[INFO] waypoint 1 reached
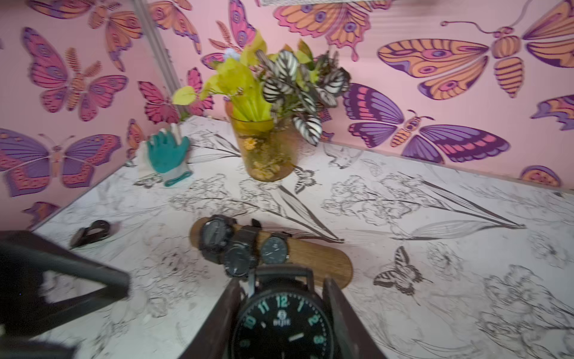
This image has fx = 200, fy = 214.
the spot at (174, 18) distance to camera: 606 mm.
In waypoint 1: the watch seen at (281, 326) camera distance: 71 mm.
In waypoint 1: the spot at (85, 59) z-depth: 540 mm.
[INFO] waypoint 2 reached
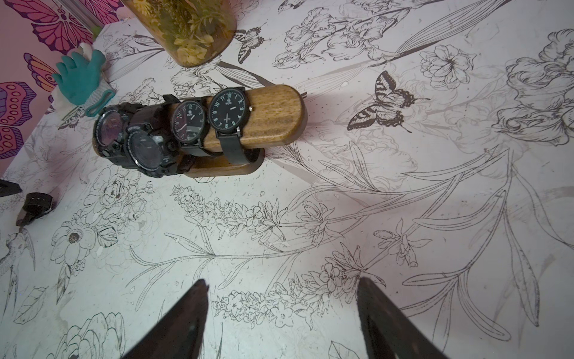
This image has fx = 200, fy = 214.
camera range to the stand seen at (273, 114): 178 mm.
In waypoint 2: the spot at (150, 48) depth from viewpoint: 459 mm.
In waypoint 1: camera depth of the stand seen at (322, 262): 277 mm.
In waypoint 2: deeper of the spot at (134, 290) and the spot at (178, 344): The spot at (134, 290).
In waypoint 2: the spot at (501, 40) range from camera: 230 mm.
